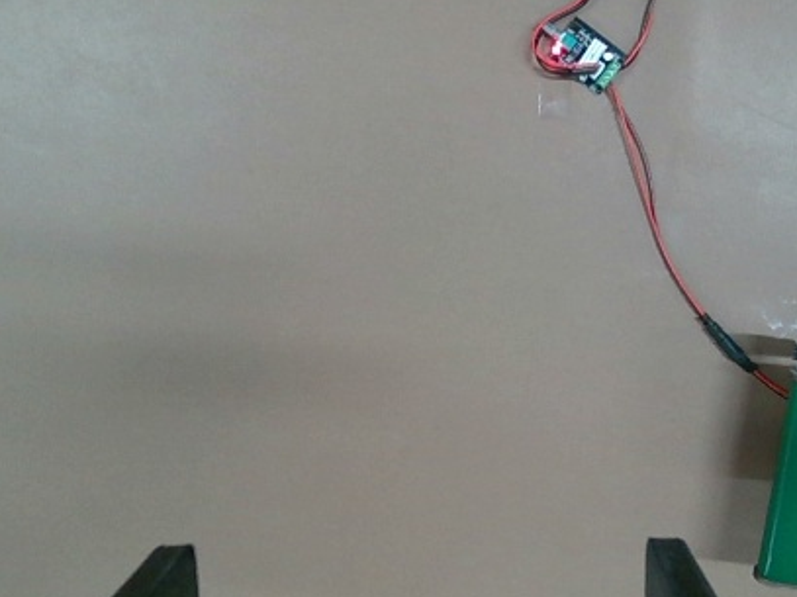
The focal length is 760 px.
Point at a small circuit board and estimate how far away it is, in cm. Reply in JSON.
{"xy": [578, 47], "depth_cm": 55.4}
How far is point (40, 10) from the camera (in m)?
0.559
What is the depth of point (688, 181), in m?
0.577
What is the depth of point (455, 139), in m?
0.572
